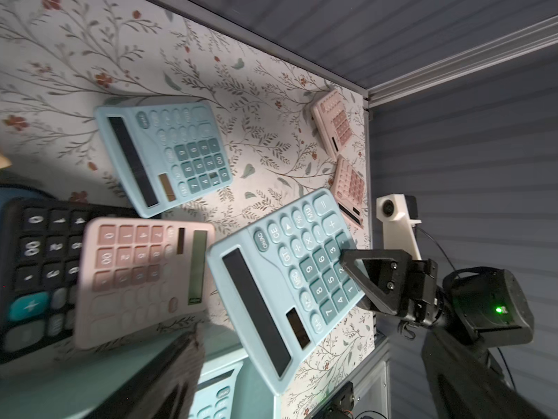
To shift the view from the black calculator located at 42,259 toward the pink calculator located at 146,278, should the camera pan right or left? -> Right.
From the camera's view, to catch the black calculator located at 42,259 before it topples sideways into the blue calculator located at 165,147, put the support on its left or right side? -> Right.
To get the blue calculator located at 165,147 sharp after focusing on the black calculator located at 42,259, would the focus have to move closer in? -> No.
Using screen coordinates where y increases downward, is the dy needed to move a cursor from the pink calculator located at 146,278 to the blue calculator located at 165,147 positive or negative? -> Negative.
